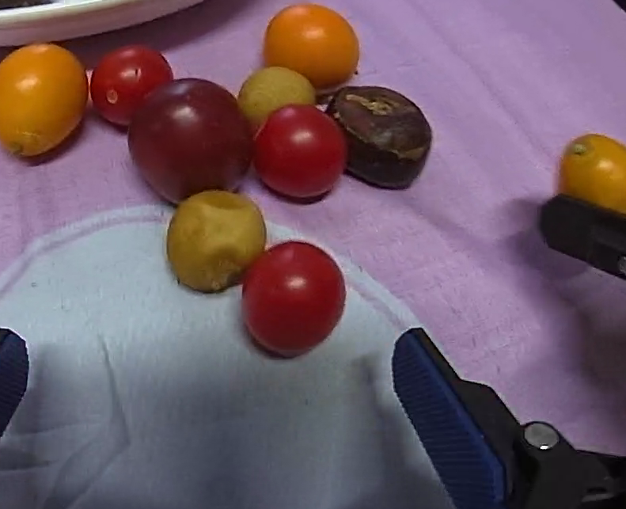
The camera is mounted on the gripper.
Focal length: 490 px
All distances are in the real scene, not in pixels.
The distance of the spot at pixel x=392, y=280 from the spot at pixel x=388, y=443 is about 5.2 centimeters.
The spot at pixel x=439, y=399 is at a depth of 9.7 centimeters.
Seen from the camera, the spot at pixel x=388, y=443 lies at a depth of 13.1 centimeters.
Relative to the camera, the spot at pixel x=392, y=280 sits at a depth of 15.7 centimeters.
As for the spot at pixel x=453, y=205 and the spot at pixel x=333, y=341, the farther away is the spot at pixel x=453, y=205.
Relative to the camera, the spot at pixel x=252, y=451 sits at a depth of 12.1 centimeters.
The spot at pixel x=597, y=159 appears at a camera distance of 13.6 centimeters.
